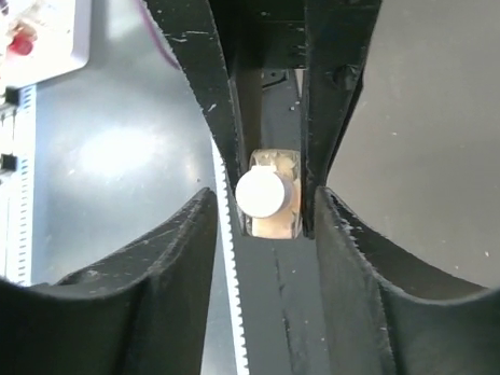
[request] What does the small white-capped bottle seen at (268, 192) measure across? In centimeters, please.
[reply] 2.6 cm
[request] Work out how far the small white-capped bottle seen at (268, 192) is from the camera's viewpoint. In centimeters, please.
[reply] 15.4 cm
